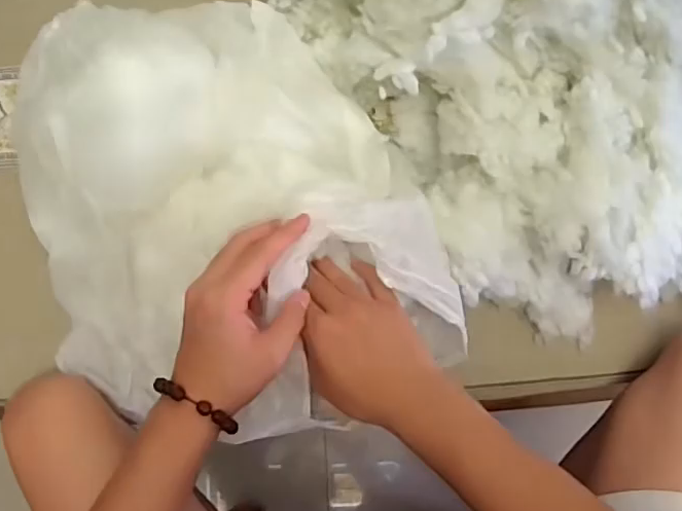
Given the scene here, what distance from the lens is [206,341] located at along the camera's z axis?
416 mm

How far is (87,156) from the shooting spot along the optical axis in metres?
0.477

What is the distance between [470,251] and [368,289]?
3.57 inches

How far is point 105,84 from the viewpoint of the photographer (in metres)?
0.463

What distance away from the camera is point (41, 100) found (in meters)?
0.482

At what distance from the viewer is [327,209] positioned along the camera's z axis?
1.534 feet

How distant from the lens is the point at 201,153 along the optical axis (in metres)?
0.520

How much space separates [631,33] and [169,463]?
50.5 cm

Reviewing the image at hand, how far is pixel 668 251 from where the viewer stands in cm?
48.1

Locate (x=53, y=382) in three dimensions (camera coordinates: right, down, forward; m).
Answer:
(-0.224, 0.097, 0.450)

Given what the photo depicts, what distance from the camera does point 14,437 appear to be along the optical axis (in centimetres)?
43.2

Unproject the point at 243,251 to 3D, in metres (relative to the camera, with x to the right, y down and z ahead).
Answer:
(-0.069, -0.003, 0.442)

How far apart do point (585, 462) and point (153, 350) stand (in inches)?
16.30

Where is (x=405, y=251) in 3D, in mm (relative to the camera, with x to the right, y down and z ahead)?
(48, -3, 470)

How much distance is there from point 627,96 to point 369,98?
0.250 metres

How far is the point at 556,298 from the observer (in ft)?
1.752
